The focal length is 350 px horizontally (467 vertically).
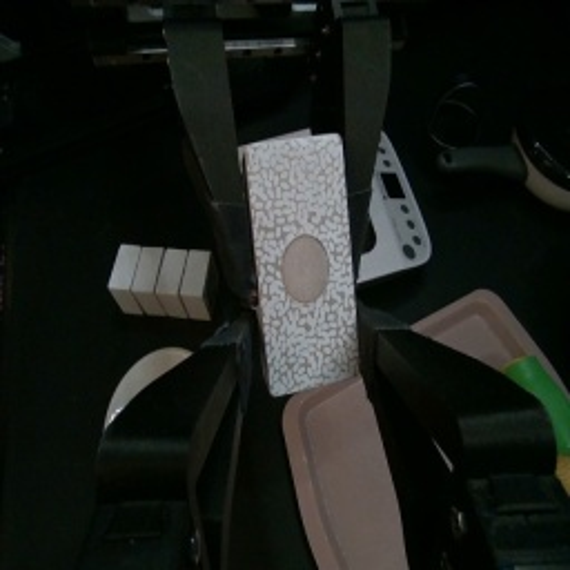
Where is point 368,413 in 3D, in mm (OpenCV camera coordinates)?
(61, 73, 261)

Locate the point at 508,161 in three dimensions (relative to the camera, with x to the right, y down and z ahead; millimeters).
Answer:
(191, -78, 297)

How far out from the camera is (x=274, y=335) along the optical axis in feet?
0.38

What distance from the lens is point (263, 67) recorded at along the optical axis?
370mm

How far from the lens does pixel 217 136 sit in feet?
0.40

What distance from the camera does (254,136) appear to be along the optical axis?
0.36 meters

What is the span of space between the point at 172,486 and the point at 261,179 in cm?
7.6

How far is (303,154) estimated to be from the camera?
115 millimetres

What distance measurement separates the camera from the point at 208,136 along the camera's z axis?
0.400 ft

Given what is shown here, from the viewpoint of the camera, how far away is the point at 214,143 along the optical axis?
12.3cm

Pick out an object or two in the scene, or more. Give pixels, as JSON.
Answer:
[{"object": "box", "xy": [301, 257]}]

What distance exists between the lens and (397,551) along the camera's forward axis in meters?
0.23
